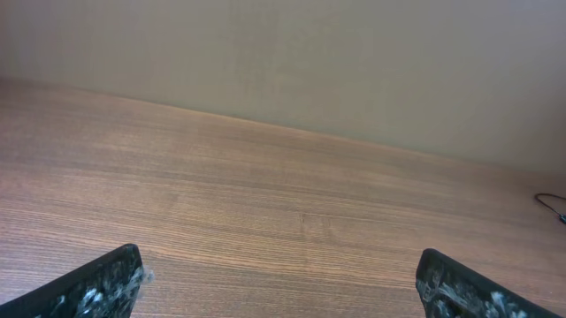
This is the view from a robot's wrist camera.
Query: closer to camera: pixel (268, 265) or pixel (129, 40)?
Result: Pixel (268, 265)
Query: Is pixel (139, 89) more distant from the camera than 45 inches?
Result: No
Query: Measure how far pixel (129, 40) and pixel (142, 296) are from each other. Use inches. Round it. Write numbers in words.
Result: Nineteen inches
Query: Estimate depth: pixel (34, 224). Use inches. Round it. Write numbers in words.
Result: Eleven inches
Query: Which of pixel (134, 124) and pixel (142, 296) is at the greater distance from the camera?
Result: Pixel (134, 124)
Query: In three-dimensional space, how far apart are pixel (34, 224) and pixel (268, 265)? Use inches. Round it. Write numbers in words.
Result: Nine inches
Query: How far does pixel (479, 167) lie from the point of view of this shot? Use inches. Round it. Write numbers in words.
Result: Twenty-six inches
